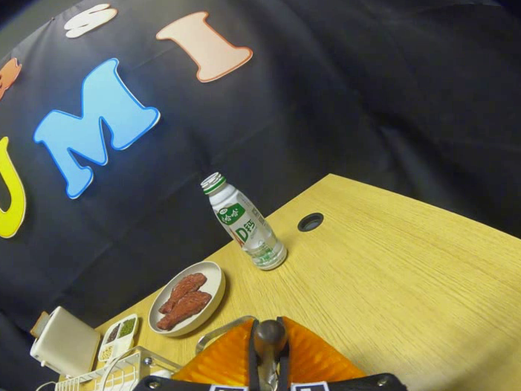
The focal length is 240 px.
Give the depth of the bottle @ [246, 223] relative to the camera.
Approx. 34.4 centimetres.
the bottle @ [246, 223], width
Approx. 5.7 centimetres.
